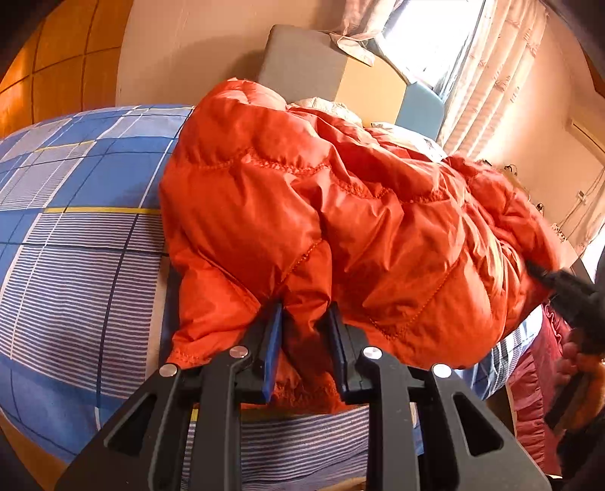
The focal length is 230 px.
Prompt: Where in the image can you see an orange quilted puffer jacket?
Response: (x=302, y=211)

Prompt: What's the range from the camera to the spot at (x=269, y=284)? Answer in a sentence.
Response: Along the camera's viewing axis, the spot at (x=269, y=284) is 11.4 centimeters out.

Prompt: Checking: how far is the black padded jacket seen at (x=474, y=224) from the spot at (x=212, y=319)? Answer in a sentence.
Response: I don't see the black padded jacket anywhere in the frame.

